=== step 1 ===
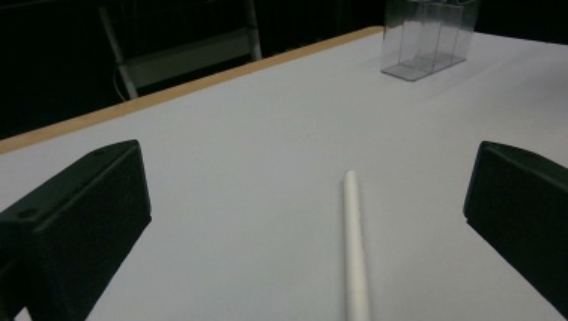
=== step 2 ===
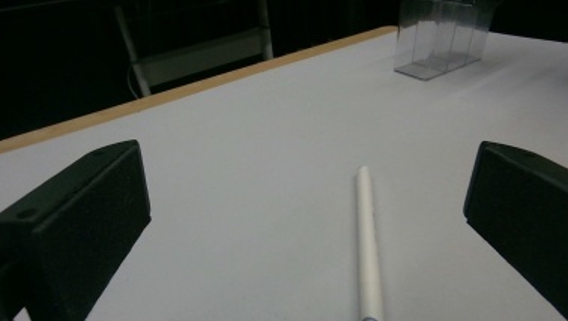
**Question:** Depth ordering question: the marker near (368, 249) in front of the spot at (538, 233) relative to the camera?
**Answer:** No

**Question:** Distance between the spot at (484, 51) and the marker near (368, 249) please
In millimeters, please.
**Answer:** About 479 mm

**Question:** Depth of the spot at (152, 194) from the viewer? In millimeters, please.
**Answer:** About 301 mm

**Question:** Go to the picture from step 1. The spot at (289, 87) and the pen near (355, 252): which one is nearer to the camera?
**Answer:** The pen near (355, 252)

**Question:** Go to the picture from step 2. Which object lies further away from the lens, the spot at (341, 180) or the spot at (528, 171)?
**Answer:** The spot at (341, 180)

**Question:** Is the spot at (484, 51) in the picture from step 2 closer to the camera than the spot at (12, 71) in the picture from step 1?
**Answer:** Yes

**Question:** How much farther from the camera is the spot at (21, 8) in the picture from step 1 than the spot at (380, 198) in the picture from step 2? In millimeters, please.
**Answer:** 801 mm

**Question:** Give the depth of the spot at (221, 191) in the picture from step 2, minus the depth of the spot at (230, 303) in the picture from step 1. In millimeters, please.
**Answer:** 95 mm

